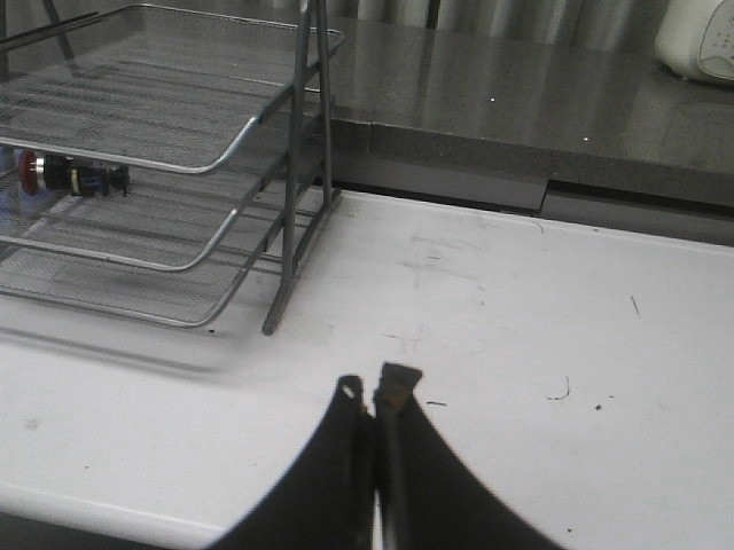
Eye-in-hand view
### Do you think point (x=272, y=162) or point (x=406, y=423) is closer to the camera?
point (x=406, y=423)

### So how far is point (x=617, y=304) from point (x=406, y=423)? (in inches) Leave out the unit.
21.2

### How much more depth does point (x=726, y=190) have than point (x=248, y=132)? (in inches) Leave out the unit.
9.3

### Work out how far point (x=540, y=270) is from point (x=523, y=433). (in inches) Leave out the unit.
9.1

